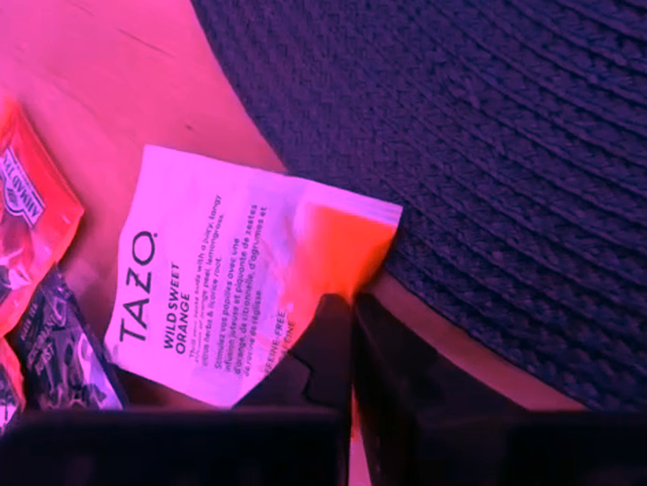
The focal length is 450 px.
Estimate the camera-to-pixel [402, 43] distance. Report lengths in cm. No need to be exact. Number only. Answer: 10
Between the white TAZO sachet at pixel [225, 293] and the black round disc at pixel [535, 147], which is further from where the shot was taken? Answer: white TAZO sachet
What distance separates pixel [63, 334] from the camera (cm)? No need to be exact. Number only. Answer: 15
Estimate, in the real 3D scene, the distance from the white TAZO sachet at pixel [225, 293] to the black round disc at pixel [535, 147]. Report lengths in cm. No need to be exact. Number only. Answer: 8
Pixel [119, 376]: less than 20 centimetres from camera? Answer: yep
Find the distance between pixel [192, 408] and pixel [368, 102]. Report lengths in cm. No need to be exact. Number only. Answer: 10
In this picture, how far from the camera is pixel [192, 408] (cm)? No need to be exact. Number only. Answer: 13
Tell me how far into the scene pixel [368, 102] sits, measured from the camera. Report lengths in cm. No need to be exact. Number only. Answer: 11
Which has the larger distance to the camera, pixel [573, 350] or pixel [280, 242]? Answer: pixel [280, 242]
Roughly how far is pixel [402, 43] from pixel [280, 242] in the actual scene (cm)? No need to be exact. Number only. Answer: 6
